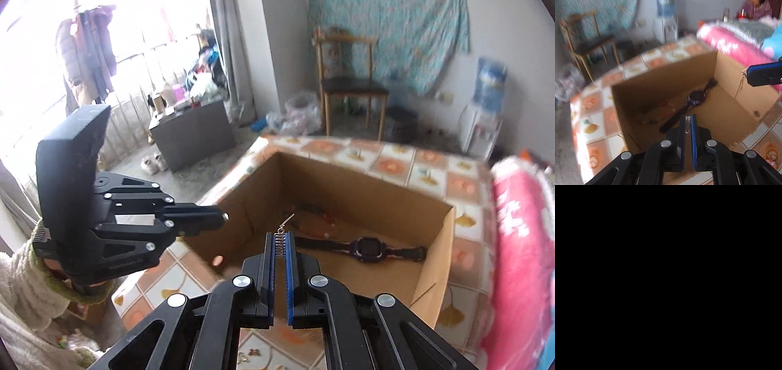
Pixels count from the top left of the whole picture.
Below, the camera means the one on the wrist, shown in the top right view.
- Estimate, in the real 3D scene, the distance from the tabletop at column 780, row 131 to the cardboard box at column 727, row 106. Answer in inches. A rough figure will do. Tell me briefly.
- Just about 7 inches.
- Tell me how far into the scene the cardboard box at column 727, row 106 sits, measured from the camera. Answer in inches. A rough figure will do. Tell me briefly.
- The cardboard box at column 727, row 106 sits about 13 inches away.
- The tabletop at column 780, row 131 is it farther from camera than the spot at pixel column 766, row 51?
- No.
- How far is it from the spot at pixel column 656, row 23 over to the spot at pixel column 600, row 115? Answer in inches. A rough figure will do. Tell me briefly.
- I get 63 inches.
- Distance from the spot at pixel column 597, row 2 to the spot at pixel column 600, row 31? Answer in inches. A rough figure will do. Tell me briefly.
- Around 16 inches.
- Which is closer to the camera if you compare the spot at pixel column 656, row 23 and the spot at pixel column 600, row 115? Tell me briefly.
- the spot at pixel column 600, row 115
